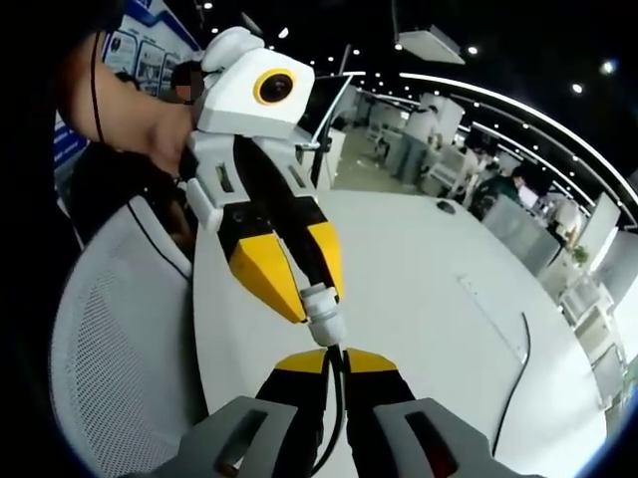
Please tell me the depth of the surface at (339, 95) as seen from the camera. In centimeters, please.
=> 46cm
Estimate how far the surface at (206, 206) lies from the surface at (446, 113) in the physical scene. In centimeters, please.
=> 522cm
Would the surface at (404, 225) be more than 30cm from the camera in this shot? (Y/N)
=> Y
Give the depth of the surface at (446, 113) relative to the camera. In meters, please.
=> 3.45m
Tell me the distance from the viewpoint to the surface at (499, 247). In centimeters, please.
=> 73cm
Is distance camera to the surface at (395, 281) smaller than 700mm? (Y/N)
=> Y
